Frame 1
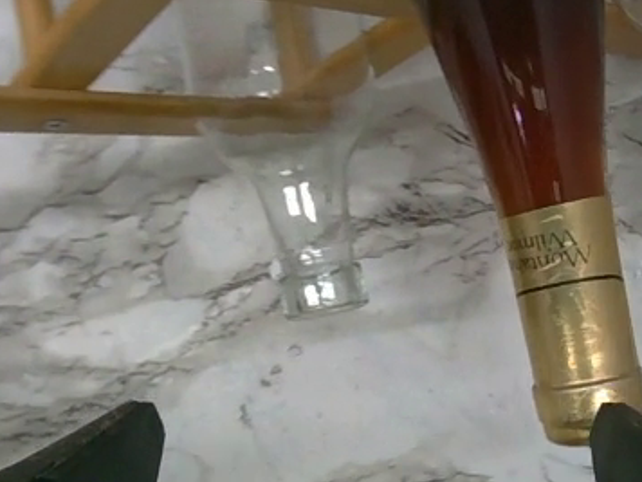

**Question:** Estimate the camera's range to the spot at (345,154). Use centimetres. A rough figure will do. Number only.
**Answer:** 33

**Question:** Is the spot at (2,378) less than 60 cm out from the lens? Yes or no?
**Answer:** yes

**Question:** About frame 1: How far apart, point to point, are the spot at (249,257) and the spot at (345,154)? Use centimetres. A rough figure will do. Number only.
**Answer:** 6

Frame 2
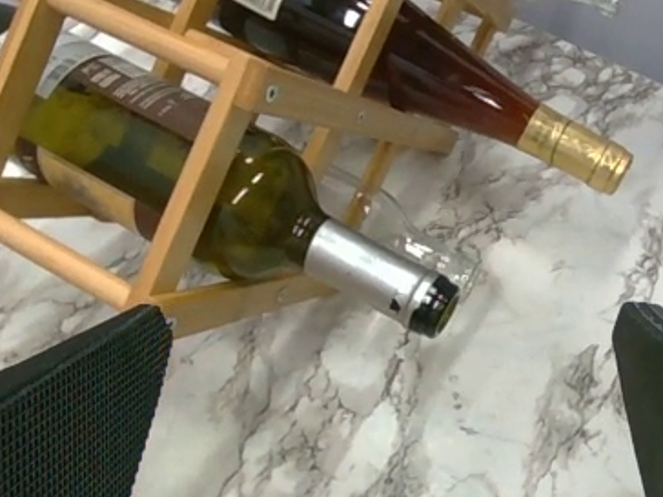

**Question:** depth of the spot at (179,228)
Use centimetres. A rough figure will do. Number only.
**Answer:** 33

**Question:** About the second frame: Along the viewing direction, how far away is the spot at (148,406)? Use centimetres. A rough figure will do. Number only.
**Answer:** 15

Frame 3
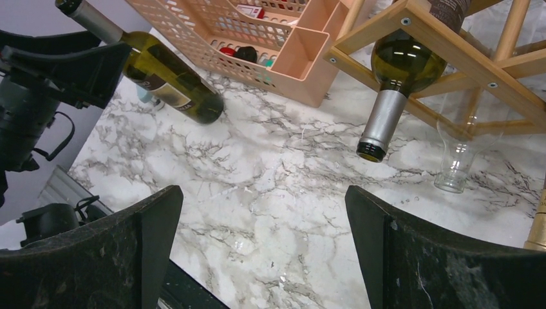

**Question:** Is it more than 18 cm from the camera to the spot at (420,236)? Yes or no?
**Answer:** no

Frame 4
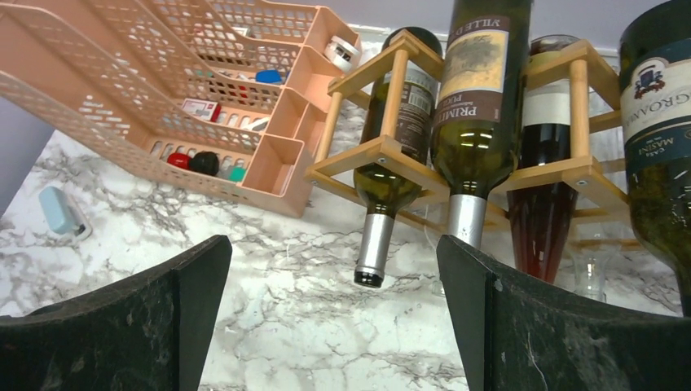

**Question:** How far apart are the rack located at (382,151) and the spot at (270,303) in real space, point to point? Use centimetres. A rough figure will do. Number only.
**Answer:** 31

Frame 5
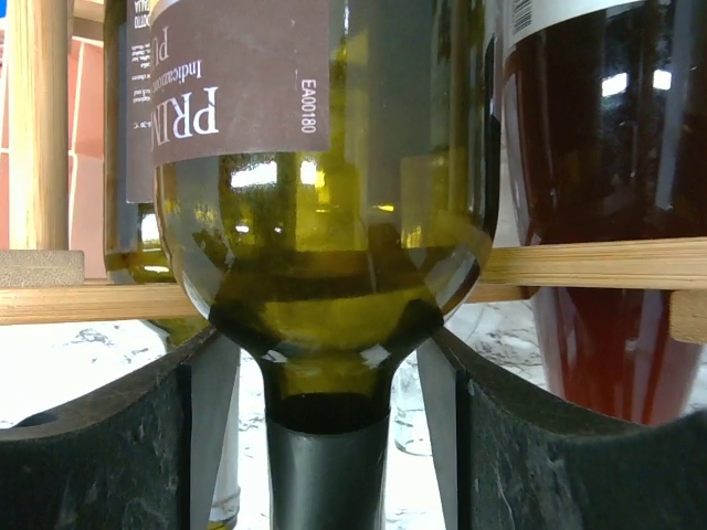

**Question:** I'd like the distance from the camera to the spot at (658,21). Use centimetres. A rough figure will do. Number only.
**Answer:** 12

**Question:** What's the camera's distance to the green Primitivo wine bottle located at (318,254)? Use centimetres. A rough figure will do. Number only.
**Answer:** 8

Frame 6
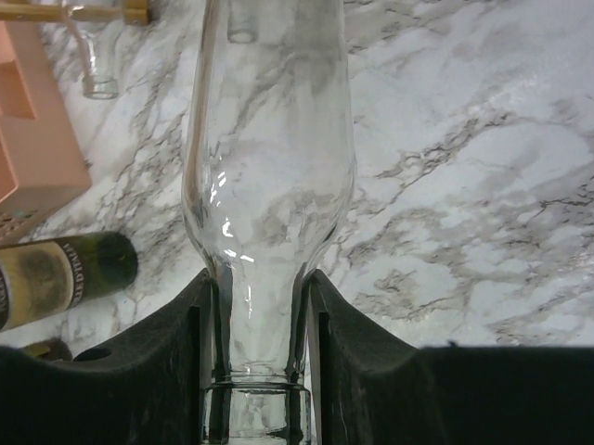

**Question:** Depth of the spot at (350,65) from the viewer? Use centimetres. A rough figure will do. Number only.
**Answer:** 33

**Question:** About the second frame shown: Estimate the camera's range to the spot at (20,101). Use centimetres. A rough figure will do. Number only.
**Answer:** 37

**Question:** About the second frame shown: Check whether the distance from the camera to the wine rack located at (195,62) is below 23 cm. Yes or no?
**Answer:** no

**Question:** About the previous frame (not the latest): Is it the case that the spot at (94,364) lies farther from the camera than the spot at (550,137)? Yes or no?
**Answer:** yes

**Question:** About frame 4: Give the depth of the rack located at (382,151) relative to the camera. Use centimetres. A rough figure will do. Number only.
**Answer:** 29

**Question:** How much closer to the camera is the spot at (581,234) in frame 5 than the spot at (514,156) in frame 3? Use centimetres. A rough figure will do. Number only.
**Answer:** 21

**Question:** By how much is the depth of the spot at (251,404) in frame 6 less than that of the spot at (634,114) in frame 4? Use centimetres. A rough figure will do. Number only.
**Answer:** 16

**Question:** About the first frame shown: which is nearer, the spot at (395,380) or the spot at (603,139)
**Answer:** spot at (603,139)

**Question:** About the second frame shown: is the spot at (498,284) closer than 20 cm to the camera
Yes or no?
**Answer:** no

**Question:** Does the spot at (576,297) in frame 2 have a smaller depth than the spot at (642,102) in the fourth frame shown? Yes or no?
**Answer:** no

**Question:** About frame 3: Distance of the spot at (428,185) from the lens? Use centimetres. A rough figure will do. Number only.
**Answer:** 38

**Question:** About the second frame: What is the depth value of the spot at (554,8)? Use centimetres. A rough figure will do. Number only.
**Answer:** 75

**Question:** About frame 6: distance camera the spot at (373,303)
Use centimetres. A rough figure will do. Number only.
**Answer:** 34

